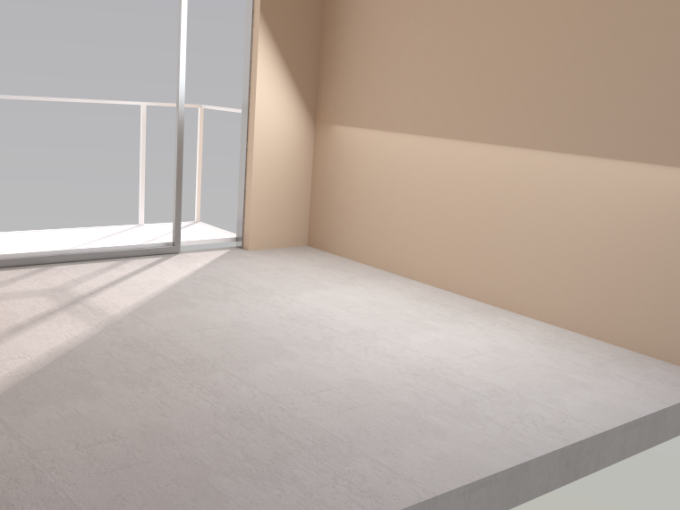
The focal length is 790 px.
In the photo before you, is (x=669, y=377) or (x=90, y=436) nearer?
(x=90, y=436)

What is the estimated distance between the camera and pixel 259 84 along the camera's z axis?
6016 millimetres

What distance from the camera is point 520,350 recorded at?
4241 mm

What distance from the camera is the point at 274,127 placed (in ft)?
20.3

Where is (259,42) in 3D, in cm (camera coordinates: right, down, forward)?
(-61, -159, 594)

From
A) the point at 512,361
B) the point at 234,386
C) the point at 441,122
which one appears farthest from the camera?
the point at 441,122

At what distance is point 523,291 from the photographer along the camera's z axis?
4911mm

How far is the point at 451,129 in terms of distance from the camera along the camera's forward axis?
17.3 feet

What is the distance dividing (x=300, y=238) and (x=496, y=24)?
2.46m

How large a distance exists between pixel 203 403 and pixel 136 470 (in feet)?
1.98

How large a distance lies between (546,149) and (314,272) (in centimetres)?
188

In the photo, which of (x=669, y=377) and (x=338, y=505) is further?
(x=669, y=377)

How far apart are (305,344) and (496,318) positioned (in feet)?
4.38

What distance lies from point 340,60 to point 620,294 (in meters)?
2.89

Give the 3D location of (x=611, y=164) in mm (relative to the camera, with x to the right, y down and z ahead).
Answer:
(1502, -502, 4374)

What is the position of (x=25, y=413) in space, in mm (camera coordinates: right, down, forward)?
(-1203, 607, 3047)

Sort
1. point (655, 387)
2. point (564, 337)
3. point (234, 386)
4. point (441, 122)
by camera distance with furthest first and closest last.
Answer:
1. point (441, 122)
2. point (564, 337)
3. point (655, 387)
4. point (234, 386)

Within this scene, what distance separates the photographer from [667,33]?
407cm

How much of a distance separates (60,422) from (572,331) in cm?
294

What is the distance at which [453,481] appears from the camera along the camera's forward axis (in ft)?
9.00

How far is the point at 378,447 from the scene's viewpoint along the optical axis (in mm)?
2965

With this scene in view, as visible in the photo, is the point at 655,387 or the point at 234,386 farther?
the point at 655,387

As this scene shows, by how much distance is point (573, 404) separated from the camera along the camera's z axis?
3.52 m
